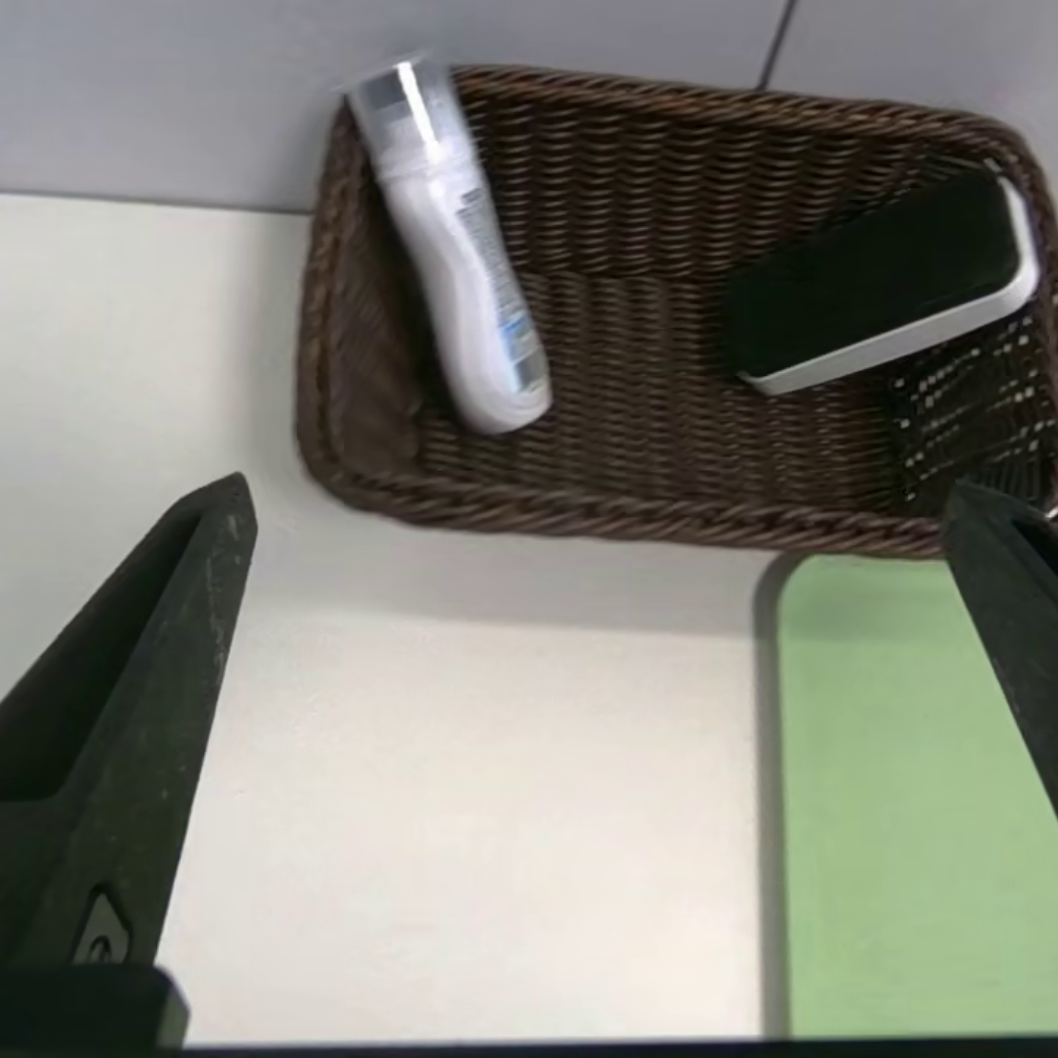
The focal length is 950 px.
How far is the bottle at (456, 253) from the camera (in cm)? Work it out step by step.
Physical span ≈ 15.0 cm
Edge pixels: (392, 66), (517, 427)
Apparent span = sqrt((517 - 392)^2 + (427 - 66)^2) = 382 px
Distance = focal length * physical span / apparent span = 950 * 15.0 / 382 = 37.3 cm
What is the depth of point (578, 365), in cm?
46.0
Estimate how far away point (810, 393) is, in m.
0.461
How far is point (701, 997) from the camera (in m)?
0.376
